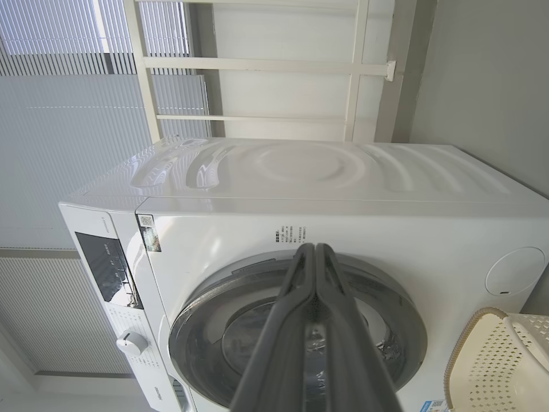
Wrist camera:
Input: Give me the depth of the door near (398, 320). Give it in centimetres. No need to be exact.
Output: 42
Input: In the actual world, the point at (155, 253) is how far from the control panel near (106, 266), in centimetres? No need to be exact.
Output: 10
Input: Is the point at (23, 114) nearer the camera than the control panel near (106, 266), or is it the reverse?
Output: control panel near (106, 266)
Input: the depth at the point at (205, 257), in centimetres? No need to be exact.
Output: 44
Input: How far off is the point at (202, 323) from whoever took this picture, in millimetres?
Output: 462
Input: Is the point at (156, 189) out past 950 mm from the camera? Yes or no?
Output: No.
